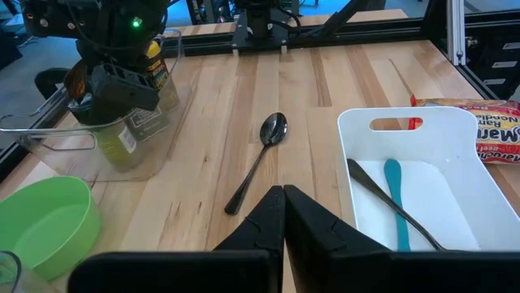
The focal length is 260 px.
**Question:** Using column numbers that increase to the right, is the column of the dark metal spoon seen at (273, 130) the smaller number compared with the teal spoon seen at (392, 167)?
**Answer:** yes

**Question:** To tow the teal spoon seen at (392, 167) further from the centre of the photo, which side of it should the rope be tied to, right or left?
**Answer:** right

